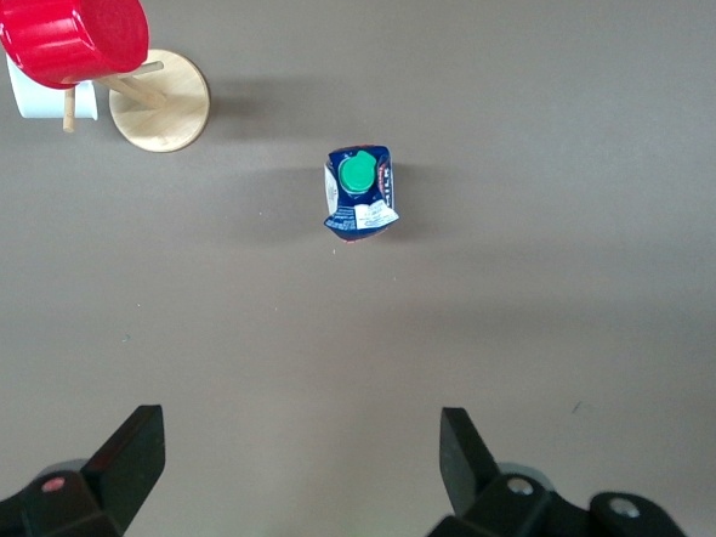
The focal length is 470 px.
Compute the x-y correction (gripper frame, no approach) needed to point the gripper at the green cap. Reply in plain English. 3.3 centimeters to the right and 11.8 centimeters up to line up with the green cap.
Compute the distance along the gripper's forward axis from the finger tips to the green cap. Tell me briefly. 25.6 centimeters or so.
